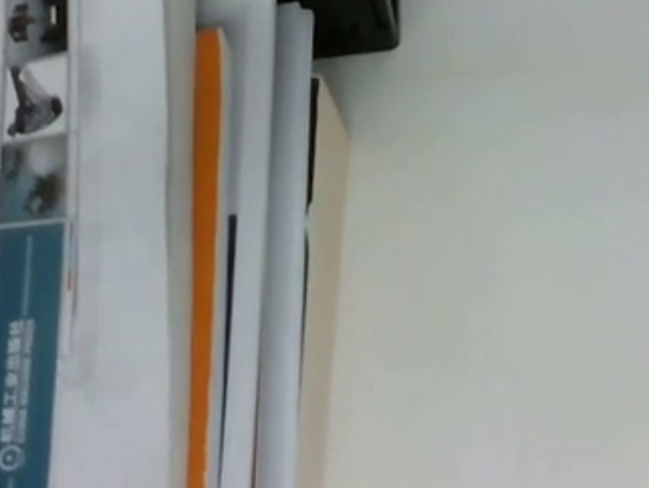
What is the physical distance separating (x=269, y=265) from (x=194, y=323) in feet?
0.124

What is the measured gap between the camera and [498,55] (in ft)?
1.397

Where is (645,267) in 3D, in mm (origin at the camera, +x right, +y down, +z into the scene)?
(101, 7, 389)

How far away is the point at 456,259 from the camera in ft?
1.314

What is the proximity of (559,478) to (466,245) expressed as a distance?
80 mm

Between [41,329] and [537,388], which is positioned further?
[537,388]

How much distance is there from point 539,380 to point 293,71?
0.405 feet

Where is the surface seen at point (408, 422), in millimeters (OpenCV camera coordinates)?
(26, 56, 383)

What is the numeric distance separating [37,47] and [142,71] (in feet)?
0.118

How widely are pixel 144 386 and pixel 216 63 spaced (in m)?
0.103

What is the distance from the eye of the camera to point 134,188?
12.88 inches

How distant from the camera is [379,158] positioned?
0.419 m

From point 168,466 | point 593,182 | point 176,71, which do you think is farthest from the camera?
point 593,182

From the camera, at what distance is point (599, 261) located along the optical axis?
0.392 m

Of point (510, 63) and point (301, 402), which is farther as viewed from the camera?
point (510, 63)

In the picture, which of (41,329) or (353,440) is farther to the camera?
(353,440)

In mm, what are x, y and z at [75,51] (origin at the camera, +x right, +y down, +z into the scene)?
(-71, -55, 345)

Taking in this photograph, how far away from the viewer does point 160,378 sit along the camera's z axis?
0.308 m

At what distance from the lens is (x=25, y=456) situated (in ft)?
1.007

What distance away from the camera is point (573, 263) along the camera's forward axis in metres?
0.393

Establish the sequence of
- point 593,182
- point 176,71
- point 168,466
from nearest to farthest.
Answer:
point 168,466, point 176,71, point 593,182

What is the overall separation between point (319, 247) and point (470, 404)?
0.068 meters

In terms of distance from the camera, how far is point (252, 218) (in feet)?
1.168
